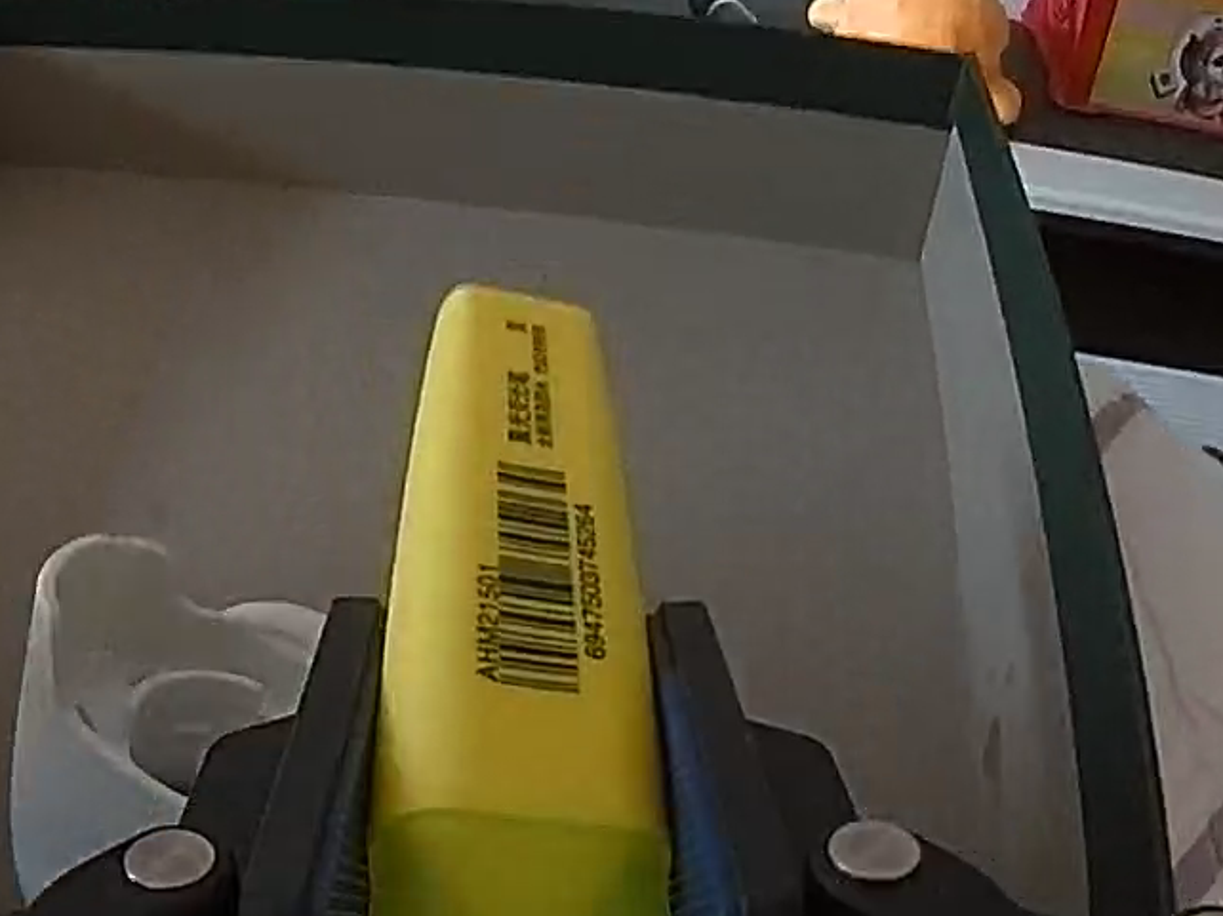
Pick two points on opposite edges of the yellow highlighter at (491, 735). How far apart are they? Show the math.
Real span ≈ 2.4 cm
Edge pixels: (377, 738), (655, 733)
Span in pixels = √((655 - 377)² + (738 - 733)²) = 278 px
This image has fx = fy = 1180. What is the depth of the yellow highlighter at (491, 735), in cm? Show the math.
Distance = focal length · real span / span in pixels = 1180 · 2.4 / 278 = 10.2 cm
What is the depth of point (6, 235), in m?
0.275
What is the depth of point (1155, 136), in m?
0.967
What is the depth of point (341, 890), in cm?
8.0
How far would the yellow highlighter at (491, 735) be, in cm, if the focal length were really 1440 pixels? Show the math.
Distance = focal length · real span / span in pixels = 1440 · 2.4 / 278 = 12.4 cm
